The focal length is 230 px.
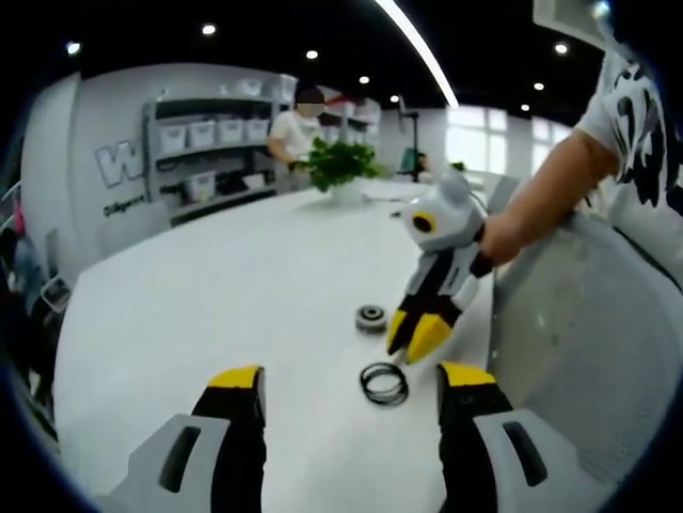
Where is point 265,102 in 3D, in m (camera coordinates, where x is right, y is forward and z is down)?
(-0.899, 1.909, -1.758)

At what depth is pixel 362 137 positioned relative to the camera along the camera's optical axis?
3866 millimetres

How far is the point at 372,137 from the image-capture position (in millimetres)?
4099

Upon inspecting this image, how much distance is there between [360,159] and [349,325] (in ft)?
2.448

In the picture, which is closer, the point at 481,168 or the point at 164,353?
the point at 164,353

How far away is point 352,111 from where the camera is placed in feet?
10.691

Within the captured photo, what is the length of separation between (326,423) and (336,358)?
8.1cm

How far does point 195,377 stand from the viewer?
7.54 inches

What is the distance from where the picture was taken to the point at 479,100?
10.775ft

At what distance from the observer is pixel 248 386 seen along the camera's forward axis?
8.0 cm

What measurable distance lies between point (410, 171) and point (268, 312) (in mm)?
2089

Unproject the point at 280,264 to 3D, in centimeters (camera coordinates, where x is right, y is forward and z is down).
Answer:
(-13.9, 45.7, 0.3)

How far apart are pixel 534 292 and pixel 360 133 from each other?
4346mm

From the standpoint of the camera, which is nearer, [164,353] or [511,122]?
[164,353]

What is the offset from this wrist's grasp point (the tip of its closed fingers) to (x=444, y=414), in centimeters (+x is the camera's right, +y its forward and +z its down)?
(3.7, -4.2, 0.5)

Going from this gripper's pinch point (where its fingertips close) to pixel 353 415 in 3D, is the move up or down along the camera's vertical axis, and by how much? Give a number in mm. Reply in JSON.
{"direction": "down", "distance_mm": 78}

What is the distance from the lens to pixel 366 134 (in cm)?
394.0

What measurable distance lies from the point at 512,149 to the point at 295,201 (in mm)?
4694

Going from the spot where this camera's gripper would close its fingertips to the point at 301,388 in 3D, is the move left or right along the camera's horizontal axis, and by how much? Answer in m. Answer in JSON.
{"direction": "left", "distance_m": 0.049}

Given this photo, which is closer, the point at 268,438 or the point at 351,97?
the point at 268,438

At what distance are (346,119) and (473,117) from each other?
111.65 inches

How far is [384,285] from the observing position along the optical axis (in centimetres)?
37.1

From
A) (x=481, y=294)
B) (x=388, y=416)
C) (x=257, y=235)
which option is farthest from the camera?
(x=257, y=235)

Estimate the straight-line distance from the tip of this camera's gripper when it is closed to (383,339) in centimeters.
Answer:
15.6

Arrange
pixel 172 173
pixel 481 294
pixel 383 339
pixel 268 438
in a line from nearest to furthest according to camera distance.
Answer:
1. pixel 268 438
2. pixel 383 339
3. pixel 481 294
4. pixel 172 173

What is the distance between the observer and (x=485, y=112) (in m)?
3.342

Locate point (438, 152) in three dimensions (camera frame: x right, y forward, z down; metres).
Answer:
(1.972, 4.236, -2.401)
